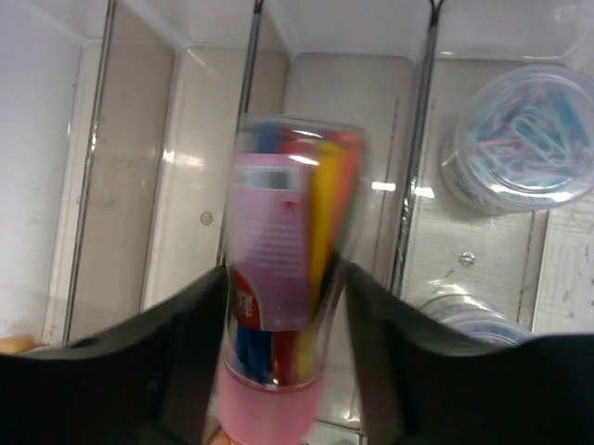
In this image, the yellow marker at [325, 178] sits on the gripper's right.
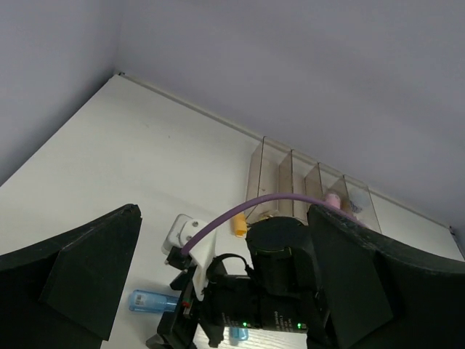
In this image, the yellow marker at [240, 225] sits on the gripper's right.
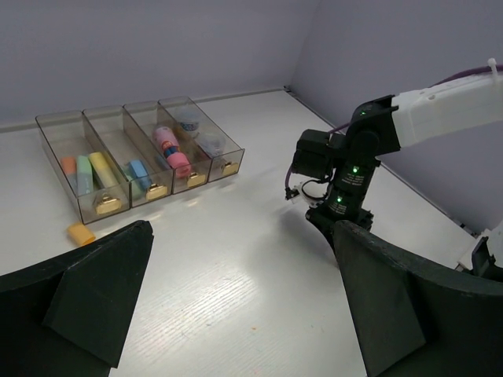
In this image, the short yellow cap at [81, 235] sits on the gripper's left.
